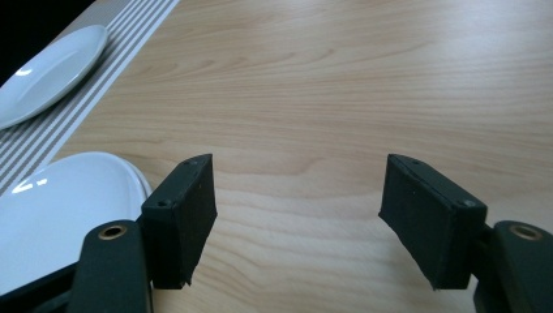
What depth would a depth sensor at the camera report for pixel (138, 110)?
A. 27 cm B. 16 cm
A.

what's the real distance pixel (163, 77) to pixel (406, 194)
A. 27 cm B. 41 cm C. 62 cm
A.

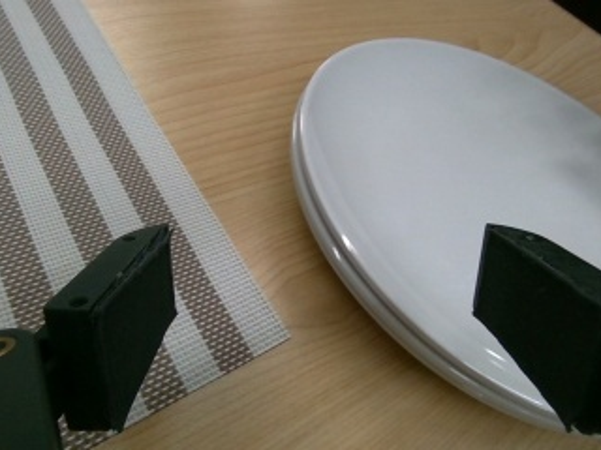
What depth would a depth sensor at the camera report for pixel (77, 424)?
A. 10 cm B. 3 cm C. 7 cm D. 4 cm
C.

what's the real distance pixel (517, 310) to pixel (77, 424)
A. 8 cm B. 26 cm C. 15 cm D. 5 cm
A.

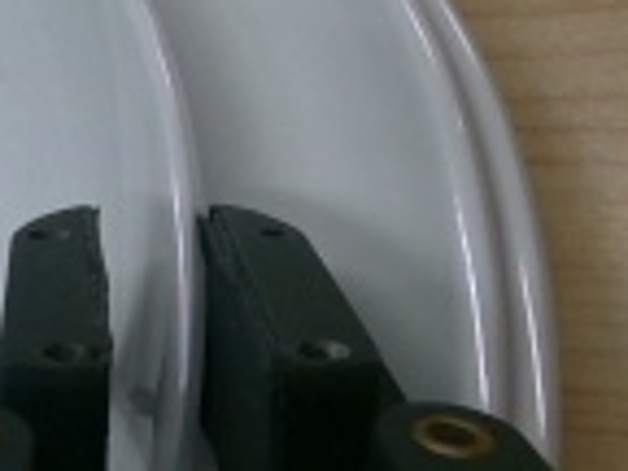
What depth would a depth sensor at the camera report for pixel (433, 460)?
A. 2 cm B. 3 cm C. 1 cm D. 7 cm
D.

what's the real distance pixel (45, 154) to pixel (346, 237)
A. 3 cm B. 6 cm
B.

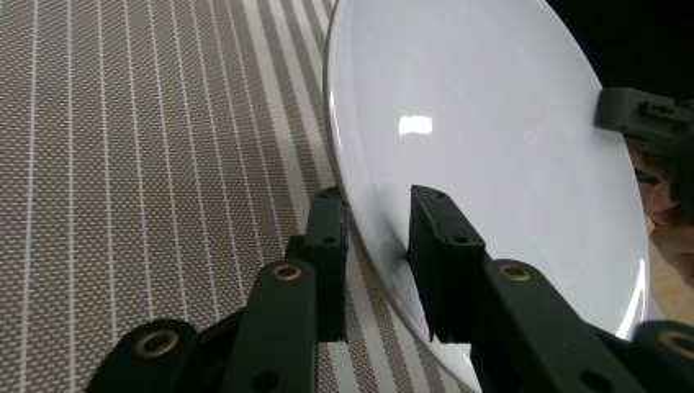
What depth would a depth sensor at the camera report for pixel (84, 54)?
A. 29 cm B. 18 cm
B.

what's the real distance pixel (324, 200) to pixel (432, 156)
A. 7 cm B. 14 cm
A.

